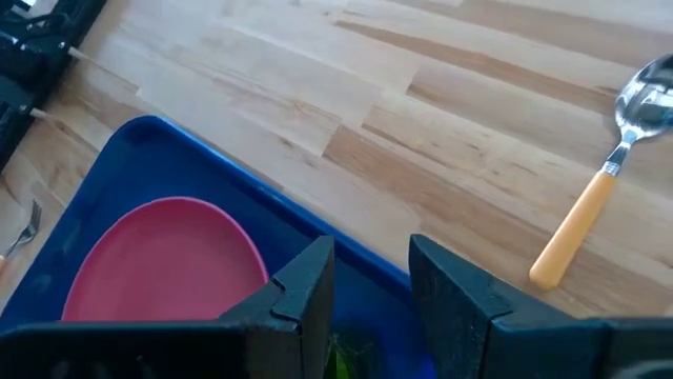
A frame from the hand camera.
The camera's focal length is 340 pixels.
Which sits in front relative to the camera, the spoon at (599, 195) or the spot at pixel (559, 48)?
the spoon at (599, 195)
